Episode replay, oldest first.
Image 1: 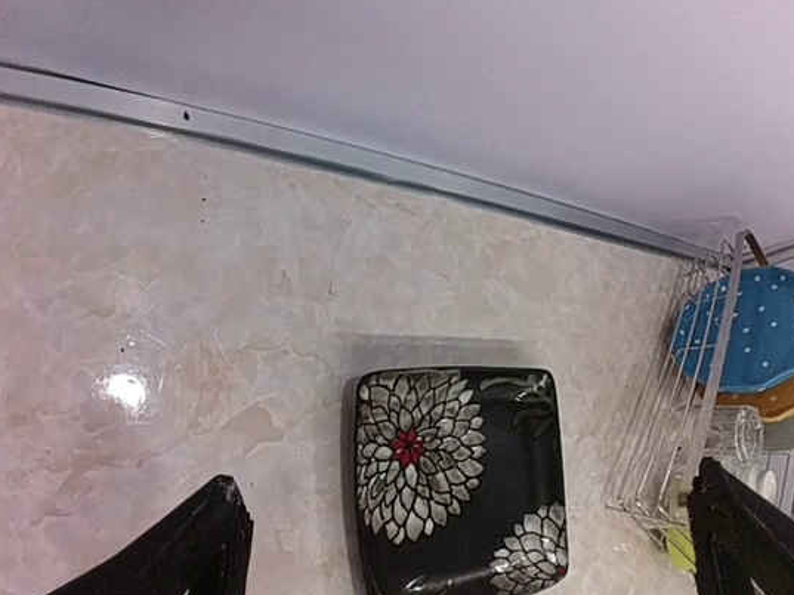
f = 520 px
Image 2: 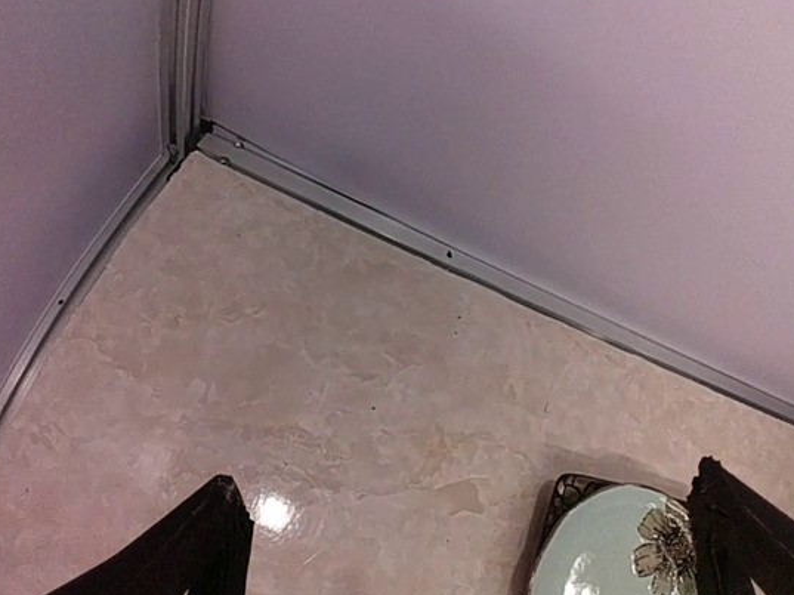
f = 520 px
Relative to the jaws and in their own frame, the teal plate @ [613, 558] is 5.0 inches to the right, 11.9 inches down and 6.0 inches forward.
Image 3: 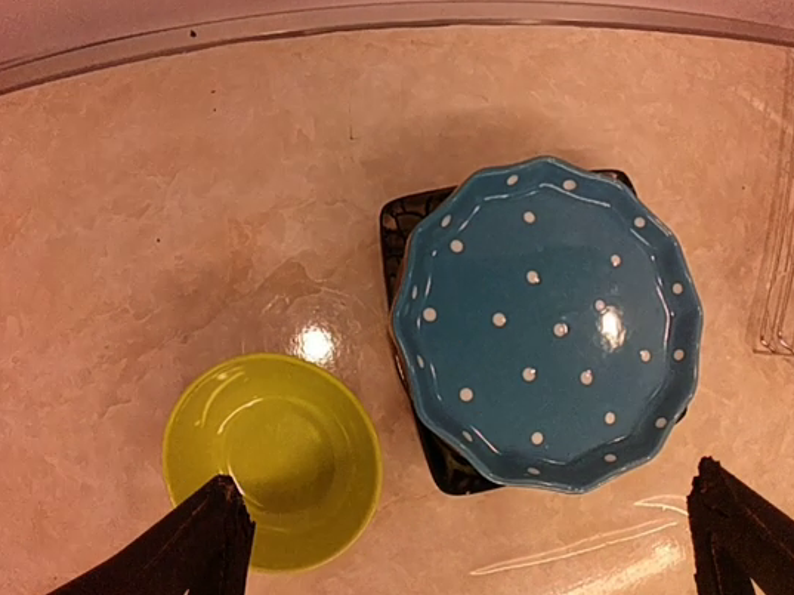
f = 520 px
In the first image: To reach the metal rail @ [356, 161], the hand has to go left.
